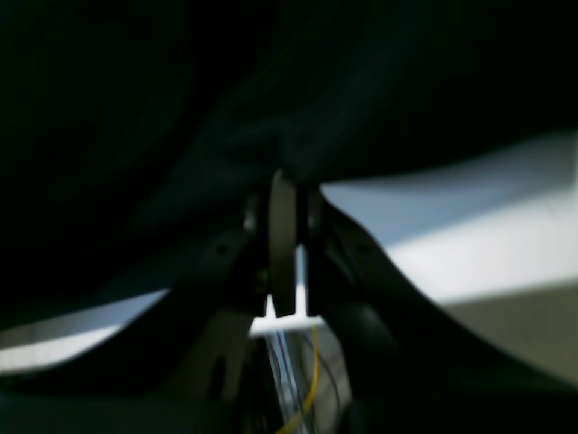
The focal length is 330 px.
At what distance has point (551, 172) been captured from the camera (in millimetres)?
131

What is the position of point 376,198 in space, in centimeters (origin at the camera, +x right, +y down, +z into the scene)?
(3.9, -0.8, 14.7)

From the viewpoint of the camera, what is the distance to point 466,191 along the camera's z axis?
13.9 cm

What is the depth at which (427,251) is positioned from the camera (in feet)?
0.471

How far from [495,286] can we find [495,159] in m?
0.055

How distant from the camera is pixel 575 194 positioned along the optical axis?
13.1 centimetres

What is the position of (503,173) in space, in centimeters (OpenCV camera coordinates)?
(8.9, -1.8, 13.5)

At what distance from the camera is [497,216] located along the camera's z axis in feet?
0.449

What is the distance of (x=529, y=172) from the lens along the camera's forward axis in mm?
133

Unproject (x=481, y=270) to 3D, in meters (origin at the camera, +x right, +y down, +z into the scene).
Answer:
(0.085, 0.023, 0.143)

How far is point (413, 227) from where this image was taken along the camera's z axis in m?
0.144

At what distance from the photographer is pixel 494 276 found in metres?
0.143

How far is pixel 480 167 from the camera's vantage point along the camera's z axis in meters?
0.137

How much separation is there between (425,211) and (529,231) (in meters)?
0.044

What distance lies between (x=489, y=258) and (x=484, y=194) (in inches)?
1.11
